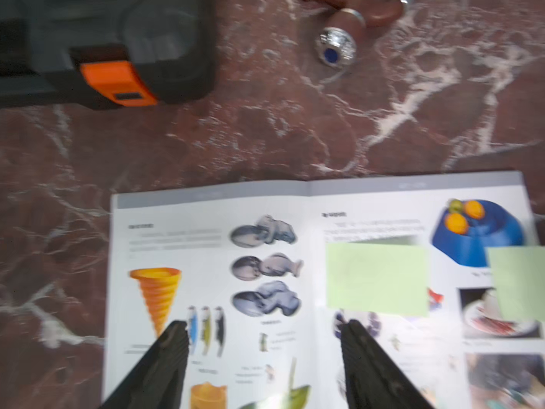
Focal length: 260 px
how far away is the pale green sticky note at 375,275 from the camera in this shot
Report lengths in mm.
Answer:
Looks like 218 millimetres.
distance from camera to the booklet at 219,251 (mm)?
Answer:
Somewhere near 224 millimetres.
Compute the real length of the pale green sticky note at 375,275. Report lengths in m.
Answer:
I'd guess 0.084 metres.
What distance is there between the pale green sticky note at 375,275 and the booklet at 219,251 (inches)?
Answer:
Roughly 5.3 inches.
